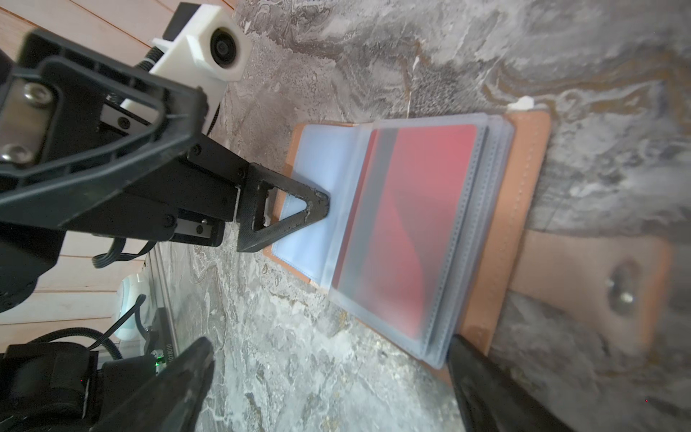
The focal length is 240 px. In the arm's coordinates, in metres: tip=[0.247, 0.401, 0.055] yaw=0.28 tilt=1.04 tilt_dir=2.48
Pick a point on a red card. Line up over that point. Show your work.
Red card: pixel (415, 224)
Where the gripper would land: (383, 337)
Error right in the image ≈ 0.029 m
Error up in the image ≈ 0.047 m
Image right, in the arm's axes = (cos(yaw), sin(yaw)) = (cos(0.28), sin(0.28)) = (0.961, 0.276)
Image up, in the arm's axes = (-sin(yaw), cos(yaw)) = (-0.276, 0.961)
Move = error right × image right + error up × image up = 0.029 × (0.961, 0.276) + 0.047 × (-0.276, 0.961) = (0.015, 0.053) m
Target = tip + move = (0.247, 0.401) + (0.015, 0.053) = (0.262, 0.454) m
Distance to move = √(0.015² + 0.053²) = 0.055 m
Lined up before the move (within 0.02 m)? 0.055 ≥ 0.02, so no
